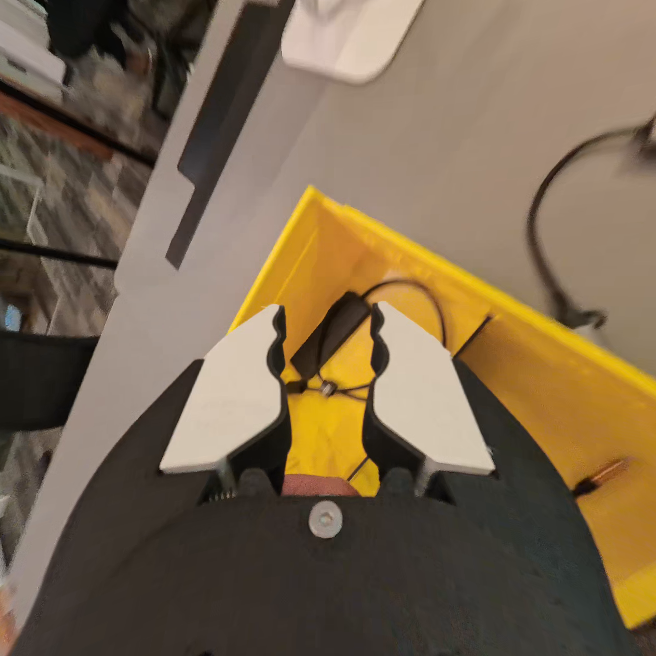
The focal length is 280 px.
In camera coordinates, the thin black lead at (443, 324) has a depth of 231 millimetres.
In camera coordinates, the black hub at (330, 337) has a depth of 289 millimetres.
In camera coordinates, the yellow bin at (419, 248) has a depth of 154 millimetres.
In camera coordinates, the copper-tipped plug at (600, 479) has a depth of 183 millimetres.
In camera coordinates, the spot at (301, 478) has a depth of 219 millimetres.
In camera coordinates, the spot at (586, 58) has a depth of 200 millimetres.
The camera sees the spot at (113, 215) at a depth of 2054 millimetres.
